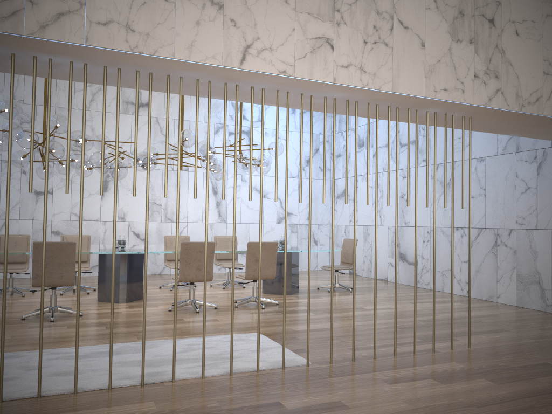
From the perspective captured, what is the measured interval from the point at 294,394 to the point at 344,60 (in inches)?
110

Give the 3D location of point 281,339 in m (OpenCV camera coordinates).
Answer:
(0.06, 1.46, 5.26)

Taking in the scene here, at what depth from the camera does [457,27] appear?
472cm

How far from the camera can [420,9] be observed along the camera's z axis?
4.54 meters

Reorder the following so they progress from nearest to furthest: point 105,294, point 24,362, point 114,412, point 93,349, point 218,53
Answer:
point 114,412
point 218,53
point 24,362
point 93,349
point 105,294

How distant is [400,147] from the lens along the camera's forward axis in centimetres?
1054

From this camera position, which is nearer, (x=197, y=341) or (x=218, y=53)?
(x=218, y=53)

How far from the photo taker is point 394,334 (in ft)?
15.3

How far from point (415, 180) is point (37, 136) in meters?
5.12

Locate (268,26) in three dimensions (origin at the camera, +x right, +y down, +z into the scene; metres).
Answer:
(-0.06, -1.47, 3.90)

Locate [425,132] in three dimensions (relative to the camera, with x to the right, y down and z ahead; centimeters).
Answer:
(307, -152, 983)

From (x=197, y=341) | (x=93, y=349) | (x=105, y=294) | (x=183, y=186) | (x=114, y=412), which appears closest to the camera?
(x=114, y=412)

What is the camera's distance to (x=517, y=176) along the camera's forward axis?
7.79m

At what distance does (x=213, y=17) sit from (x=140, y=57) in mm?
645

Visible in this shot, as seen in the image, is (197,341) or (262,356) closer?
(262,356)

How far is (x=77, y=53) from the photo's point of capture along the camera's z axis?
3519 millimetres

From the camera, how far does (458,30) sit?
186 inches

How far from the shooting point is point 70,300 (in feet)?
24.7

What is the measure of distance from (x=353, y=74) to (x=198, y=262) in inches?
146

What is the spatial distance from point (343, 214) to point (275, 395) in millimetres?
9352

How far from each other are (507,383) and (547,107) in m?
3.05

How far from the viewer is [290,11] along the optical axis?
13.1 ft
